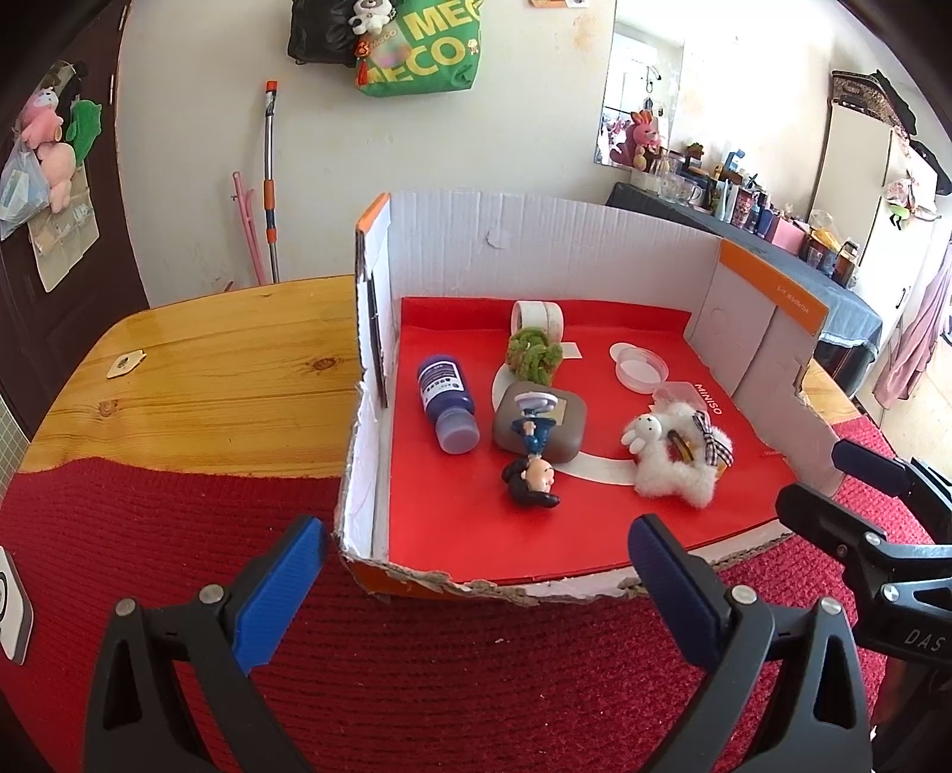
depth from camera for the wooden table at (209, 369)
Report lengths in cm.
Approximately 24.0 centimeters
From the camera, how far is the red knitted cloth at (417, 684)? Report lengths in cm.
Approximately 11.0 centimeters
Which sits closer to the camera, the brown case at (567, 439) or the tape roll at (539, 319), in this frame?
The brown case
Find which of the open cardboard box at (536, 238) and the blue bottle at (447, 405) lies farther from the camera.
The open cardboard box
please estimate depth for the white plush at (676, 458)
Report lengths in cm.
Approximately 17.4 centimeters
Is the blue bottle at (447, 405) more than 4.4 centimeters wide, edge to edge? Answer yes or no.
No
